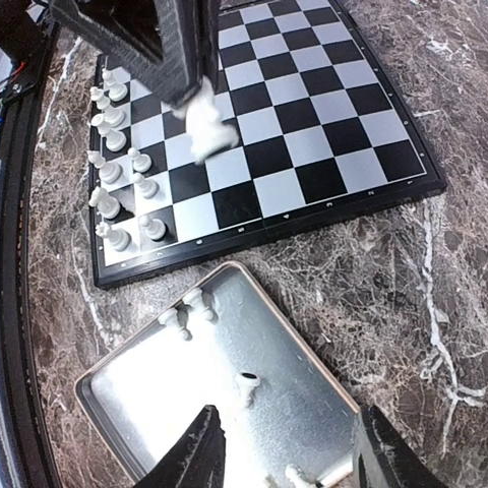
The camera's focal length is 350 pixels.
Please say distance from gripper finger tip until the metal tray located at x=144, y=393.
It measures 181mm.
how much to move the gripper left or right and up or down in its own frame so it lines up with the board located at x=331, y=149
Move the gripper 33mm right and 41mm up.
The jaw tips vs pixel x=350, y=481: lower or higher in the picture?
In the picture, the jaw tips appear higher than pixel x=350, y=481.
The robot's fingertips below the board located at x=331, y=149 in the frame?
Yes.
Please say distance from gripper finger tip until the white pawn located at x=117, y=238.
It measures 204mm.
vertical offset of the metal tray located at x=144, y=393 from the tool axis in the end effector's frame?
You'd move 111mm down.
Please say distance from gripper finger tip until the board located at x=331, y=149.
It measures 209mm.
